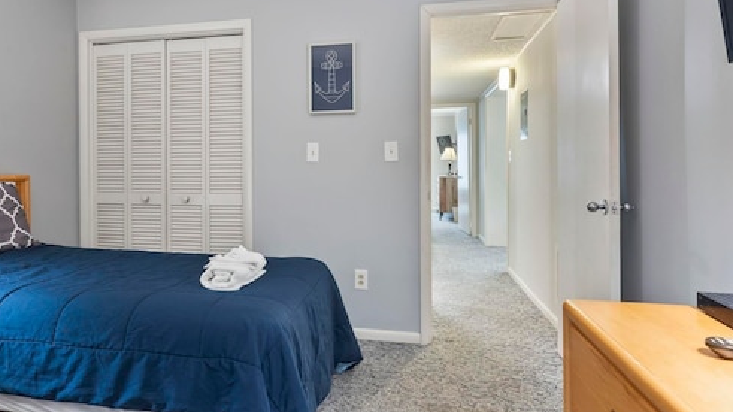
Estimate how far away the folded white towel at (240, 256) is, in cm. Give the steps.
Edges: (209, 259), (267, 262)
Real span ≈ 25.7 cm
Span in the image = √((267 - 209)² + (262 - 259)²) = 58 px
Focal length ≈ 440 px
Depth = focal length · real span / span in the image = 440 · 25.7 / 58 = 195.0 cm
